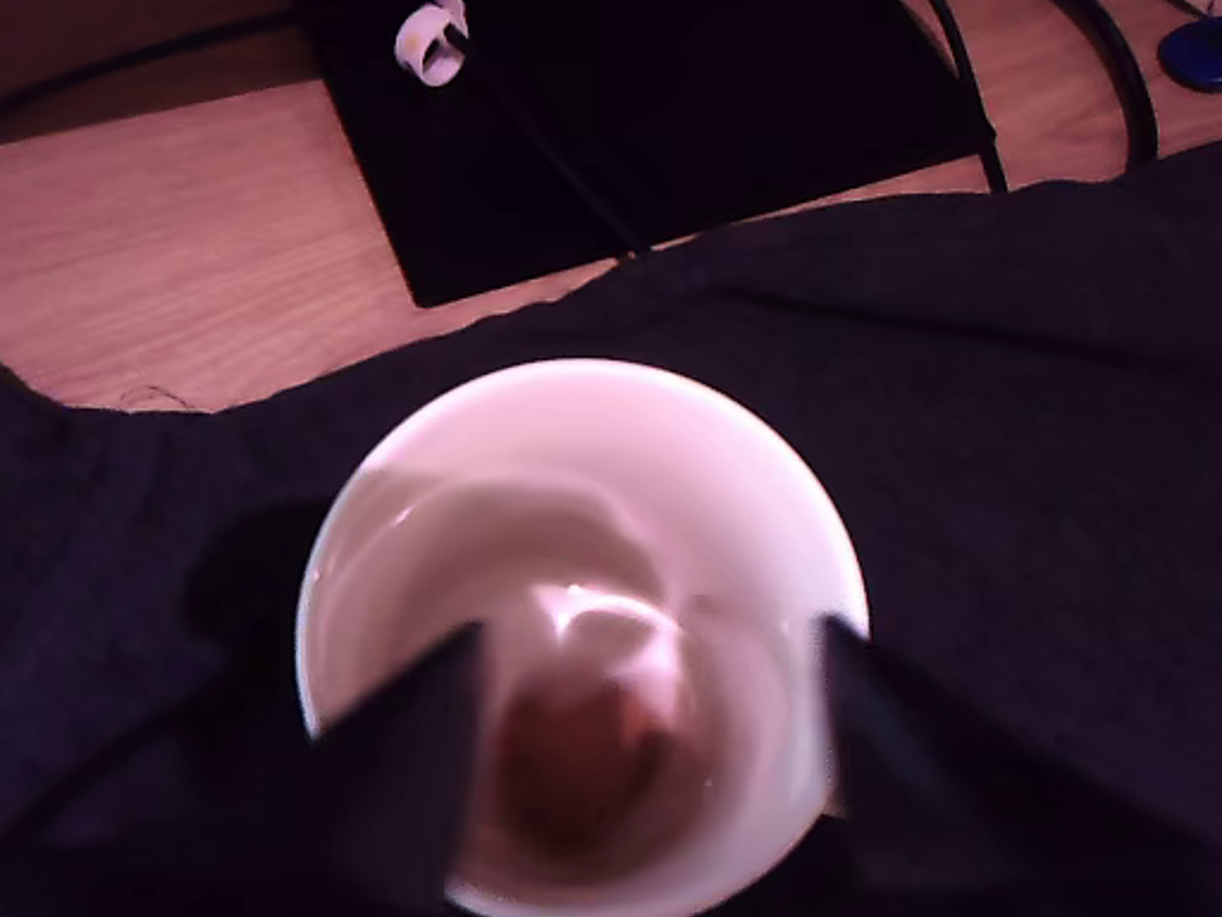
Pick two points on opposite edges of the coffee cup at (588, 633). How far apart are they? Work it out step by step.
Physical size: about 8.1 cm
Endpoints: (410, 416), (777, 863)
Size in the image = sqrt((777 - 410)^2 + (863 - 416)^2) = 578 px
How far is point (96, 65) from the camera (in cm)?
30.8
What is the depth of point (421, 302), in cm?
27.3
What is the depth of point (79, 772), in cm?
19.2
